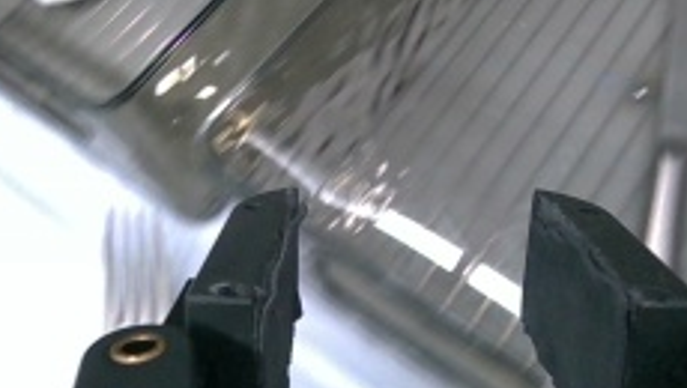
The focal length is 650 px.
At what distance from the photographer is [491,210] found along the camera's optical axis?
0.723 feet

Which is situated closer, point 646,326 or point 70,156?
point 646,326

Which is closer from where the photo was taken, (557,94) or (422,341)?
(422,341)

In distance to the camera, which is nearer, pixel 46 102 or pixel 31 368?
pixel 31 368

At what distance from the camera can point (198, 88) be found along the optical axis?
26.0cm

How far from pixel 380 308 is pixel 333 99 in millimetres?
83

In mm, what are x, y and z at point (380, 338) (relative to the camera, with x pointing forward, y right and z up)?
(207, 12, -46)

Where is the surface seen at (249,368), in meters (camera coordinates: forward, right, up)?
(0.071, -0.010, -0.019)

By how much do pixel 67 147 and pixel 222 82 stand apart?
6.6 centimetres

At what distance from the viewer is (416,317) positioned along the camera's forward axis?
0.208 m

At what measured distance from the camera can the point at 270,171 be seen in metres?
0.238

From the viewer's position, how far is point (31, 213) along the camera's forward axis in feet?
0.804

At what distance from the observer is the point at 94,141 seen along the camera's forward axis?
255 mm

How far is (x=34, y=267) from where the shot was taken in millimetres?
235

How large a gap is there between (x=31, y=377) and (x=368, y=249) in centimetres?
12.1

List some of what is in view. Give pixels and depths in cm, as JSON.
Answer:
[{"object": "knife", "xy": [679, 88], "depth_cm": 23.1}]

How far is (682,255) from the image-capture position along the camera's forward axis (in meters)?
0.205

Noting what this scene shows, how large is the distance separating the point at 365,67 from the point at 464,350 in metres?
0.113
